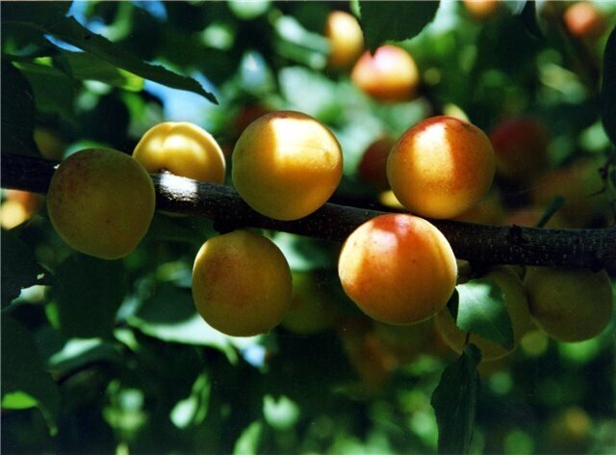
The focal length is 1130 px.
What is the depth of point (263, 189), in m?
0.433
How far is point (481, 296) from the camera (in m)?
0.441
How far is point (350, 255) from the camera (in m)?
0.428
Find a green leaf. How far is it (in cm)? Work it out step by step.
Location: (122, 58)
Edges: (49, 27), (217, 102)
Apparent size = √((217 − 49)² + (102 − 27)²) = 184 px
Actual size ≈ 7.1 cm
Distance = focal length × actual size ÷ apparent size = 1130 × 7.1 ÷ 184 = 43.6 cm
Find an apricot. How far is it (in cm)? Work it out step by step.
Location: (397, 268)
Edges: (341, 251), (454, 285)
Apparent size = √((454 − 341)² + (285 − 251)²) = 118 px
Actual size ≈ 4.4 cm
Distance = focal length × actual size ÷ apparent size = 1130 × 4.4 ÷ 118 = 42.1 cm
